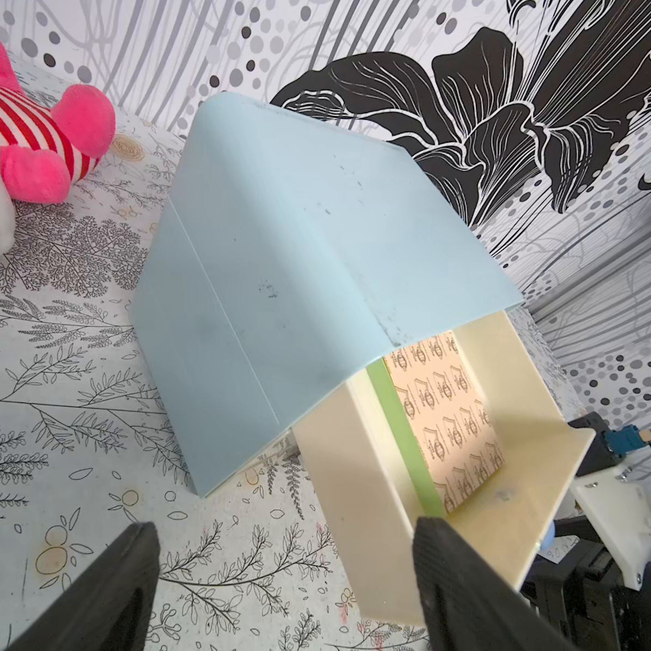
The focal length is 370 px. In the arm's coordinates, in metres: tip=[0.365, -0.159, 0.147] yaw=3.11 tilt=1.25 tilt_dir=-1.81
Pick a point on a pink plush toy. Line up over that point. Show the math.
Pink plush toy: pixel (59, 139)
Spot straight below the gripper: (141, 602)
Error right in the picture ≈ -0.128 m
Error up in the picture ≈ 0.231 m
Picture right, in the arm's axes = (cos(yaw), sin(yaw)) = (cos(3.11), sin(3.11)) = (-1.000, 0.032)
Picture up, in the arm's axes = (-sin(yaw), cos(yaw)) = (-0.032, -1.000)
Move = error right * picture right + error up * picture up = -0.128 * (-1.000, 0.032) + 0.231 * (-0.032, -1.000) = (0.121, -0.235) m
New position = tip + move = (0.365, -0.159) + (0.121, -0.235) = (0.486, -0.394) m
Length of the move = sqrt(0.121^2 + (-0.235)^2) = 0.264 m
Lined up to begin with (within 0.02 m)? 0.264 >= 0.02, so no
